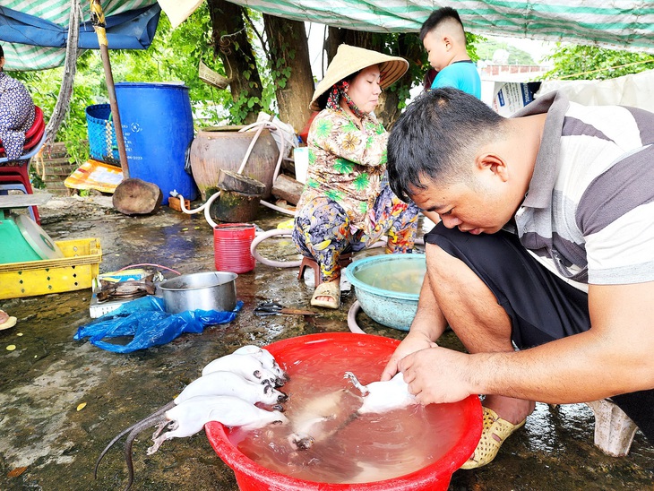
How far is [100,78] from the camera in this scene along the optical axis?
12094mm

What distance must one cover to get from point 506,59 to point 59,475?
27974 mm

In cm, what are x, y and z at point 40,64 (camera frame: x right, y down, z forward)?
(-430, -273, 661)

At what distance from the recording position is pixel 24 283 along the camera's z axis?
300 centimetres

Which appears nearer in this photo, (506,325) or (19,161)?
(506,325)

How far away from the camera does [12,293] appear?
300cm

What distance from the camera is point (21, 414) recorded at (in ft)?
5.97

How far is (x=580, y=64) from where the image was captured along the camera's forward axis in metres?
9.44

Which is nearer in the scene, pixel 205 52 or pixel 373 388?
pixel 373 388

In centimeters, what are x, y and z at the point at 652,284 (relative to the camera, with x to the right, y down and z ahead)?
(67, 8, 91)

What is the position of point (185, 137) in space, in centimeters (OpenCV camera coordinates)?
(-199, -152, 621)

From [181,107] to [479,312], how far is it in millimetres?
5722

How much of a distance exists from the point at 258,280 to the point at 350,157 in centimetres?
126

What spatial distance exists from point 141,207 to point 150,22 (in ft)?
9.06

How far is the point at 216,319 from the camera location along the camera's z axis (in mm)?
2588

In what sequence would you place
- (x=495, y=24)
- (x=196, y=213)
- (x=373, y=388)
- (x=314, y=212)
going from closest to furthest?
(x=373, y=388), (x=314, y=212), (x=495, y=24), (x=196, y=213)

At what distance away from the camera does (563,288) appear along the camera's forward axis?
1.39 meters

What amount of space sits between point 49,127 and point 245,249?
8.62 feet

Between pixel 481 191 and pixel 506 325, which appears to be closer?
pixel 481 191

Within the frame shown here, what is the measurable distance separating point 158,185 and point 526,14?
4.77m

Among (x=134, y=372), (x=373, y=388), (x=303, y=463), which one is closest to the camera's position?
(x=303, y=463)

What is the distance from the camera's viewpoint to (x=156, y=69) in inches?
444

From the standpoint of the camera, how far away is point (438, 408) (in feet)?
4.32
